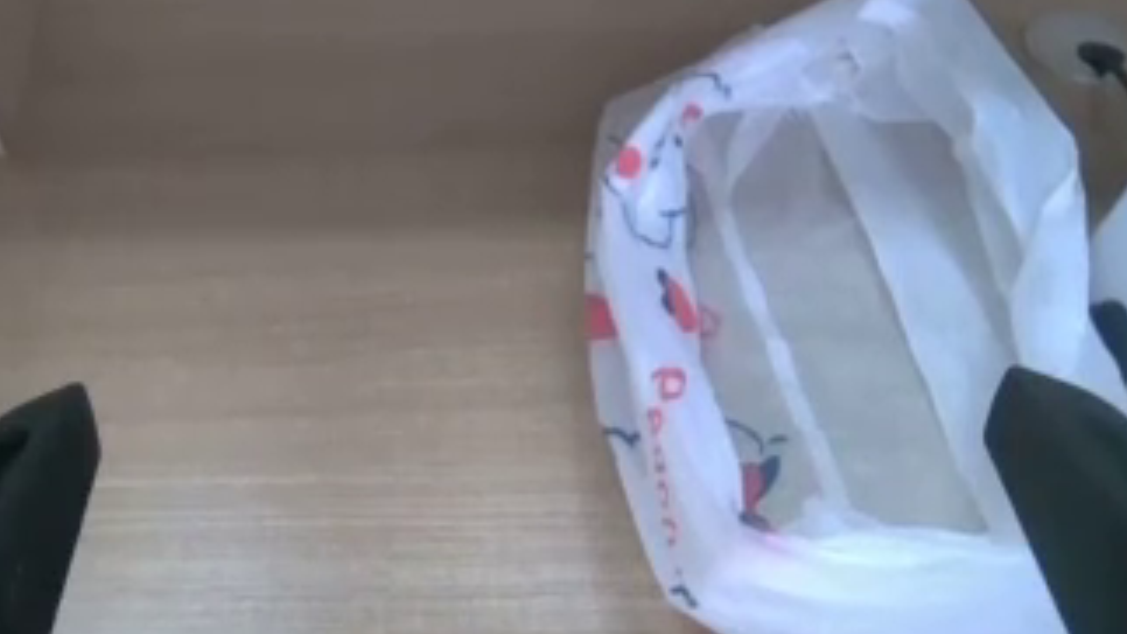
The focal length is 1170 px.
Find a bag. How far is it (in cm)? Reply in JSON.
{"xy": [838, 267], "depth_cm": 53.9}
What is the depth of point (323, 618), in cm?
44.7
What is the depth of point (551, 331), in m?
0.526
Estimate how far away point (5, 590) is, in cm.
10.1
